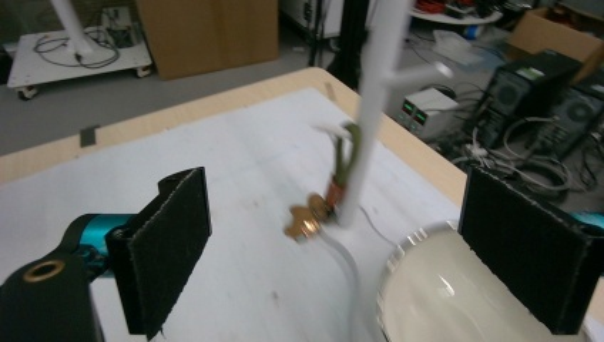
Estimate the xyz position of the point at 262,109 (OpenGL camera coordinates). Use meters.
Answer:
(-0.064, 0.102, -0.514)

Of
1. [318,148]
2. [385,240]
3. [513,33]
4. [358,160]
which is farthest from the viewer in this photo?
[513,33]

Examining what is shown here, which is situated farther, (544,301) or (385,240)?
(385,240)

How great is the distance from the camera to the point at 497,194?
81mm

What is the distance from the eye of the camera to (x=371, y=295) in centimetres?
28.5

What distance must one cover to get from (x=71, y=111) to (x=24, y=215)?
1.518 meters

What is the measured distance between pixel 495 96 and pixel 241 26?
1351 millimetres

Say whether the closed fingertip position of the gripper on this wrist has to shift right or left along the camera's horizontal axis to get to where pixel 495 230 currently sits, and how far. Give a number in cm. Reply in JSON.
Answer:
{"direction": "right", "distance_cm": 4.3}

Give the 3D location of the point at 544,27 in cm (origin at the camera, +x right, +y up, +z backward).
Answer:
(148.6, 87.2, -187.7)

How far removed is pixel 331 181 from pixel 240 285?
0.135 metres

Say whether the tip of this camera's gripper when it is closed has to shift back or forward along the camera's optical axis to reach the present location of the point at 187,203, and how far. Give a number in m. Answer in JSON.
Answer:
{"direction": "back", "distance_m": 0.031}

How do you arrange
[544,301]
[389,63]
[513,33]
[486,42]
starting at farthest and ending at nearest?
[486,42], [513,33], [389,63], [544,301]

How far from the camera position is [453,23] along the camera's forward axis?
7.513ft

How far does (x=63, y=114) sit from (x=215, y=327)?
5.724 ft

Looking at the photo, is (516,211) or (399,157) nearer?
(516,211)

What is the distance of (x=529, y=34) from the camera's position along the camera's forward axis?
1.957m

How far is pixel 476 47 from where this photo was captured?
88.06 inches

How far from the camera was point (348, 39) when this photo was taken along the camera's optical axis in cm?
127.6

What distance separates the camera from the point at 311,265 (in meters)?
0.320

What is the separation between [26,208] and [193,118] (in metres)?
0.243

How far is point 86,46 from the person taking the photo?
1767 mm

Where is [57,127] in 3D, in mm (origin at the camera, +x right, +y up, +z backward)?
(-1170, 207, -1474)

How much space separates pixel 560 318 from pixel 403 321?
0.598 feet

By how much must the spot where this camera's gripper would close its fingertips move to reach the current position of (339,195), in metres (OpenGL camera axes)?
(0.029, -0.018, -0.193)

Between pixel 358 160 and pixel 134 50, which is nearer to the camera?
pixel 358 160

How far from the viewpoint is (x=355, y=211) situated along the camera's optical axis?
0.323 m

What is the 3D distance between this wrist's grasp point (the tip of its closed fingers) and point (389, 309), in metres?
0.155
